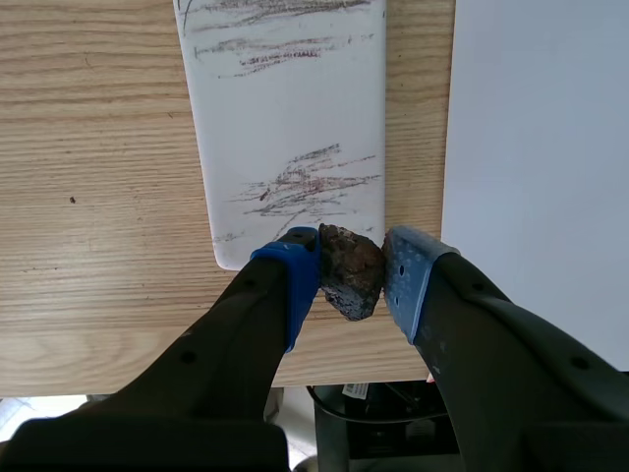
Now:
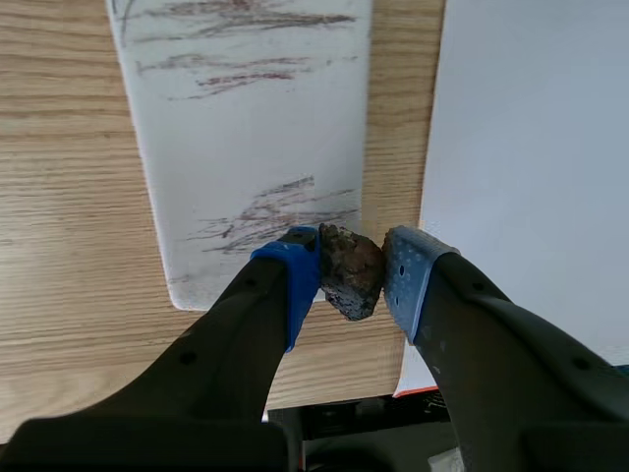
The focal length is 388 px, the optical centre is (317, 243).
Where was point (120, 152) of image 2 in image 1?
[181, 130]
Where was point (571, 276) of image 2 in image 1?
[612, 259]
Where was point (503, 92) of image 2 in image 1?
[519, 68]
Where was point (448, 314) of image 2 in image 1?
on the gripper
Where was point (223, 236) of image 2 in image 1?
[261, 199]
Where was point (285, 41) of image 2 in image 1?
[312, 24]
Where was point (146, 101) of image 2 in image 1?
[201, 80]
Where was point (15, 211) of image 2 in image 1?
[97, 181]
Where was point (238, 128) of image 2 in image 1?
[274, 100]
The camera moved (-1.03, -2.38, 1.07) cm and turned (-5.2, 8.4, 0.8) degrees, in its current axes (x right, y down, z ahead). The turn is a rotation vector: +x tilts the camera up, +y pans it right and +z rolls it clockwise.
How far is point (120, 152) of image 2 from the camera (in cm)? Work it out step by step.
Same point in image 1: (181, 130)
Lens distortion: small
With the camera's turn undone = (181, 130) rotated by (5.2, -8.4, -0.8) degrees = (105, 84)
Disparity in y = 84 − 152 = -68 px
Pixels from centre = 84 − 243 = -159 px
Depth = (focal length × move down − pixels from centre × move ahead) ÷ disparity = (388 × (-2.38) − (-159) × 1.07) ÷ (-68) = (-923.44 − (-170.13)) ÷ (-68) = -753.31 ÷ (-68) = 11.1 cm
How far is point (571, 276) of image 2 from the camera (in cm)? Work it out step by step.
Same point in image 1: (612, 259)
Lens distortion: small
With the camera's turn undone = (612, 259) rotated by (5.2, -8.4, -0.8) degrees = (531, 220)
Disparity in y = 220 − 276 = -56 px
Pixels from centre = 220 − 243 = -23 px
Depth = (focal length × move down − pixels from centre × move ahead) ÷ disparity = (388 × (-2.38) − (-23) × 1.07) ÷ (-56) = (-923.44 − (-24.61)) ÷ (-56) = -898.83 ÷ (-56) = 16.1 cm
